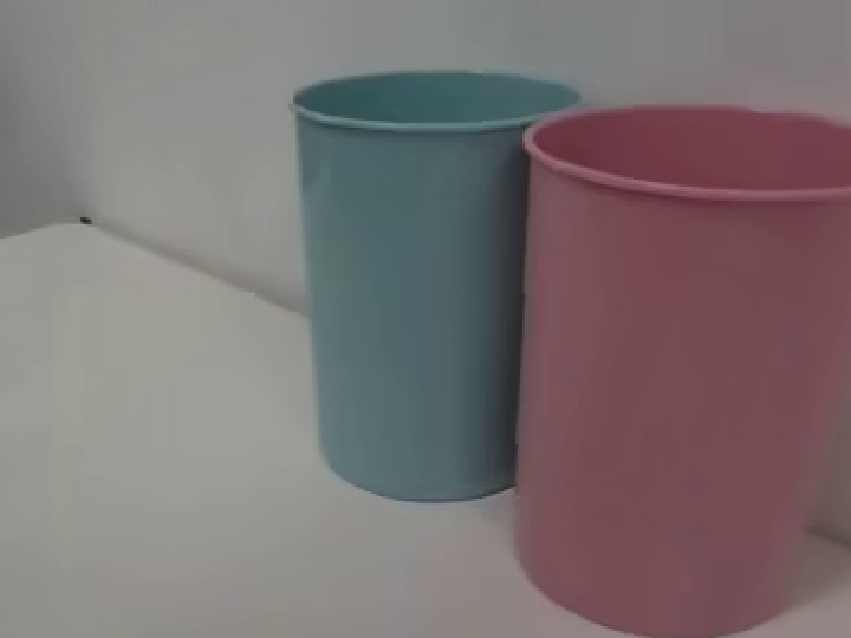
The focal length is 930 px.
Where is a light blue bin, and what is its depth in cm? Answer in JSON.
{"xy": [414, 216], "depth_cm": 46.7}
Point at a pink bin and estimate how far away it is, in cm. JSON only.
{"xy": [693, 327], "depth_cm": 37.1}
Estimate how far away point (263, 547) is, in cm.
52.8
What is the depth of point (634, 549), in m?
0.44
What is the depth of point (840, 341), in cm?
38.2
